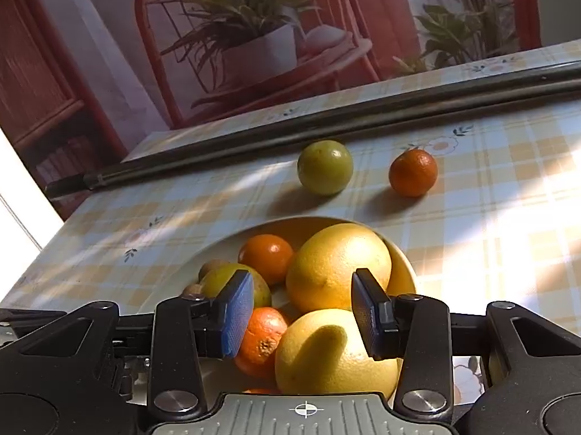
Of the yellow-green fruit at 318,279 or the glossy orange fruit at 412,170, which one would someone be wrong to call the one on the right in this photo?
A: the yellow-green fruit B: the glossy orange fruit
A

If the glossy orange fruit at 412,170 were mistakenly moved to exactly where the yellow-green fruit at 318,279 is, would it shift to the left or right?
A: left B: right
A

